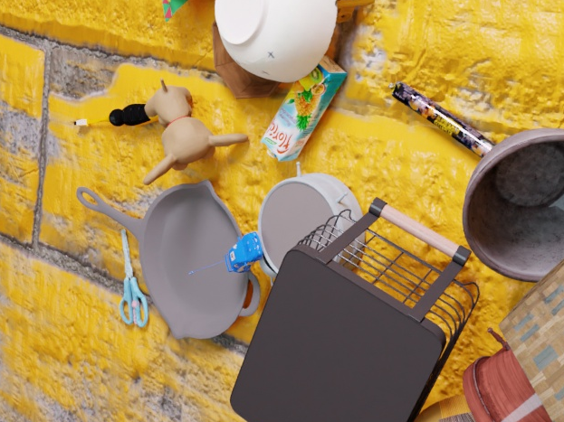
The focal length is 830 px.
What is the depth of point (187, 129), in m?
0.957
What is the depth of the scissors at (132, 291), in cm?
114.8
